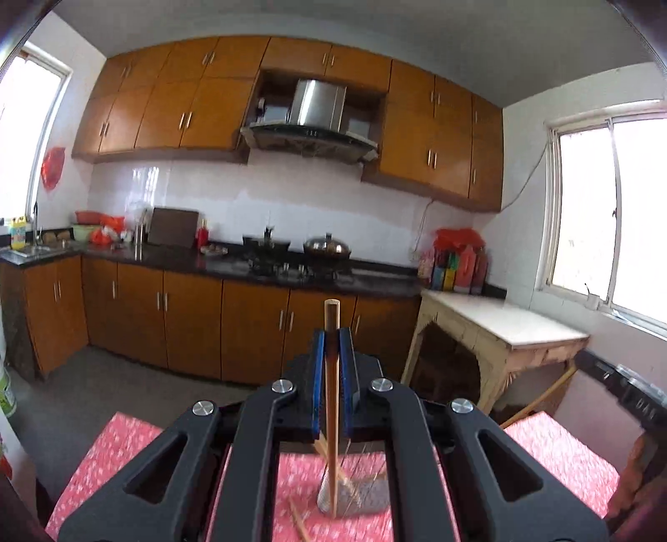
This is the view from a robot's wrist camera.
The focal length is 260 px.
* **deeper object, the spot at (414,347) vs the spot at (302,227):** spot at (302,227)
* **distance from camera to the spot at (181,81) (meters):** 1.2
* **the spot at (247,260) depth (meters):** 1.6
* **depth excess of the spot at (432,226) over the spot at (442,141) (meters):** 0.5
